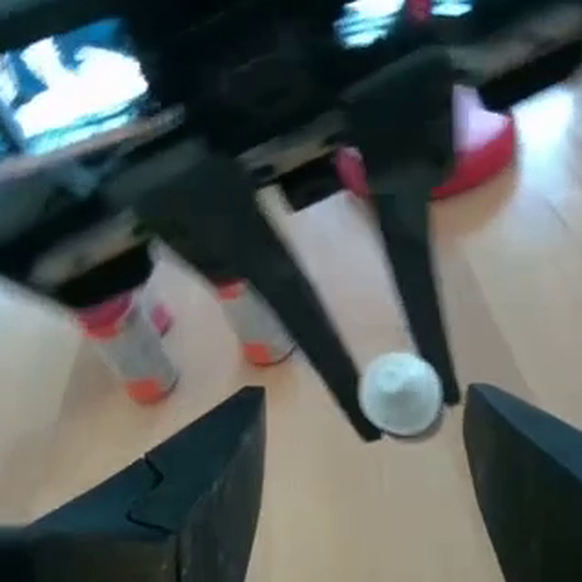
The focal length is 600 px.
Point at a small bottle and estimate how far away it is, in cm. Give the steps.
Pixel: (118, 323)
Endpoints: (109, 363), (158, 331)
Size in pixels = √((158 - 109)² + (363 - 331)²) = 59 px
Real size ≈ 3.3 cm
Distance = focal length · real size / size in pixels = 600 · 3.3 / 59 = 33.6 cm
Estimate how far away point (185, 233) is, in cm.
14.9
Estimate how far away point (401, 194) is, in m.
0.142
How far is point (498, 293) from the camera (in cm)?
36.6
